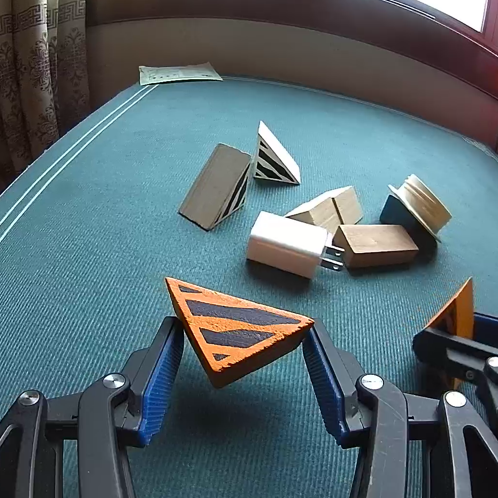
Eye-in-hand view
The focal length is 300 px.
Input: For an arm entering from the left edge of the camera's view, which of the paper slip or the white plug adapter is first in line?
1: the paper slip 2: the white plug adapter
Output: 1
Input: Suppose a tracker confused the two and placed the paper slip at the white plug adapter's location. In the image, is its error toward the right or left?
1: left 2: right
Output: 2
Input: Suppose both were swapped for identical balls at the same spots. Which ball would appear tinier, the white plug adapter or the paper slip?
1: the paper slip 2: the white plug adapter
Output: 1
Input: If the white plug adapter were put where the paper slip is and the paper slip where the white plug adapter is, would the paper slip be moving away from the camera?
1: no 2: yes
Output: 1
